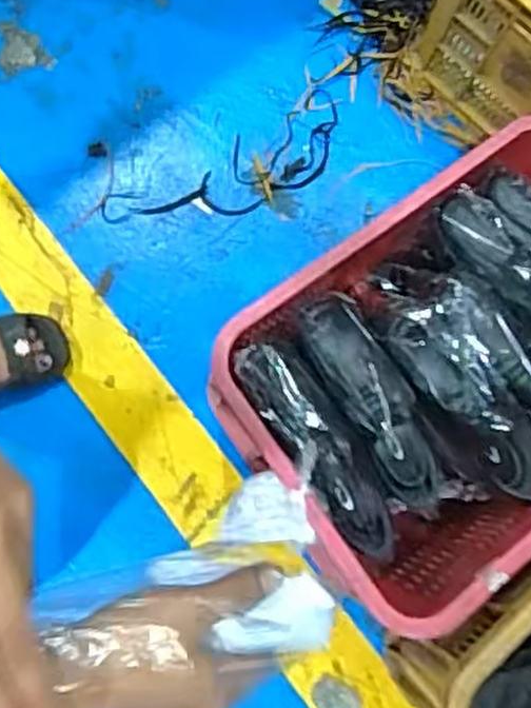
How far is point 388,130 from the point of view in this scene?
126.1 cm

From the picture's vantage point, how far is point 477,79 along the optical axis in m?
1.21

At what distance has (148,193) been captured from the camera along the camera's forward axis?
3.948 feet

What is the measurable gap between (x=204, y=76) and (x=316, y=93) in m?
0.18

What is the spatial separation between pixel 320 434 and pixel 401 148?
588mm

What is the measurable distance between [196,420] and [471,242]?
1.482 ft

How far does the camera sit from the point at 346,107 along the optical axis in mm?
1263

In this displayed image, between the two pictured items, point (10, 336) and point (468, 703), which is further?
point (10, 336)

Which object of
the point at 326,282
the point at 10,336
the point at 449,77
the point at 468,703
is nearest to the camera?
the point at 468,703

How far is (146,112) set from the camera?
3.989 feet

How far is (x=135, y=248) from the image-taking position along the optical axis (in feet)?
3.90

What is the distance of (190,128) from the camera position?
4.001 feet

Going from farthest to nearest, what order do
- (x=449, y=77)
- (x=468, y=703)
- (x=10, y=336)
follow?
(x=449, y=77), (x=10, y=336), (x=468, y=703)

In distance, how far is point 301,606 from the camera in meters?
0.42

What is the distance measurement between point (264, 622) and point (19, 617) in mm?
132

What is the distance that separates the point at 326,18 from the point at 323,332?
25.44 inches

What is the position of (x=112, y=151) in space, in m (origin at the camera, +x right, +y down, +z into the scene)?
(-0.238, -0.314, 1.201)

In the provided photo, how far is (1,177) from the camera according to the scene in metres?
1.19

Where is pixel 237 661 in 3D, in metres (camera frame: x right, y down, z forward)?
(-0.014, 0.136, 0.406)

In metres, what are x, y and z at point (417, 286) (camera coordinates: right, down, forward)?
(0.201, -0.095, 1.074)

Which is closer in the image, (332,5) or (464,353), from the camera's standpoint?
(464,353)

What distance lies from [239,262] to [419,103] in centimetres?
40.1

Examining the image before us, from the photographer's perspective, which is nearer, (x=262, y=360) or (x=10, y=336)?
(x=262, y=360)
